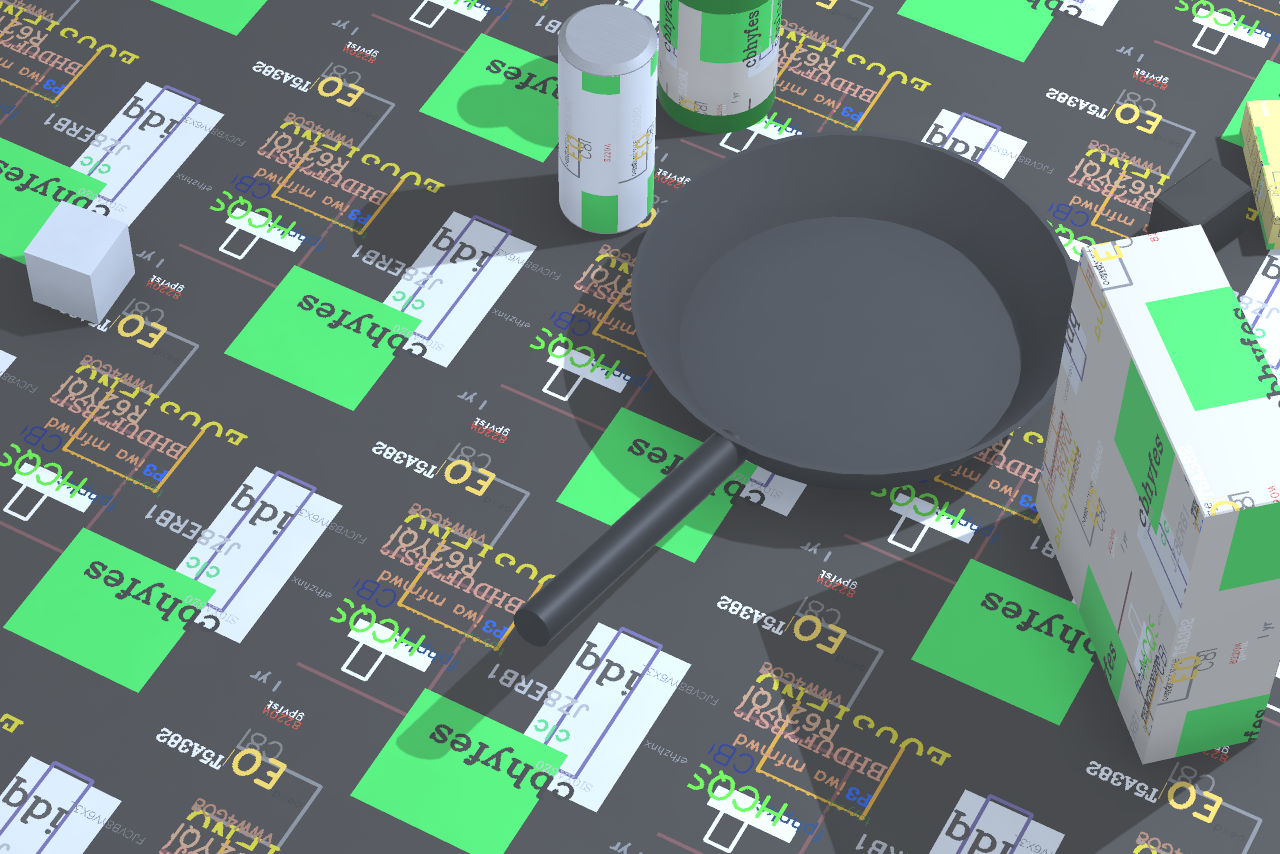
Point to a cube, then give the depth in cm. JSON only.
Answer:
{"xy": [79, 262], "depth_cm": 179.1}

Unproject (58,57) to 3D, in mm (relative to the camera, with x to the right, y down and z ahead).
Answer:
(-338, -215, 1941)

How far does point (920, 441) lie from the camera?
5.811 ft

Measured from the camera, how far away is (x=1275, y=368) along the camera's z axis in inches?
71.30

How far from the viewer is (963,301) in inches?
72.12

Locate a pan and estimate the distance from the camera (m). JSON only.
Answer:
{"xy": [833, 328], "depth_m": 1.818}

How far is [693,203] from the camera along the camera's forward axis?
6.002 feet

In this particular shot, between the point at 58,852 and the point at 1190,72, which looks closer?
the point at 58,852

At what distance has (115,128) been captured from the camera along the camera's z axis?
6.258 feet

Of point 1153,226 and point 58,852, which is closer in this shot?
point 58,852

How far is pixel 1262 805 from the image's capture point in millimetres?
1640

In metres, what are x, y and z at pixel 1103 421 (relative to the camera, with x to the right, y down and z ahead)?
(0.223, -0.003, 1.608)

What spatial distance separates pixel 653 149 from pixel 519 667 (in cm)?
31.9

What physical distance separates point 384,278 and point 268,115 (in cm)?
14.2

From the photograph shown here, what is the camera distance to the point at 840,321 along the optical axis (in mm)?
1822

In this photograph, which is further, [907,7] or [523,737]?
[907,7]

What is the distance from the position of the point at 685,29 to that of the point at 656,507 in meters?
0.317

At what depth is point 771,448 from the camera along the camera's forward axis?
176.7cm

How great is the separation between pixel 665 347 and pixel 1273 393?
376mm
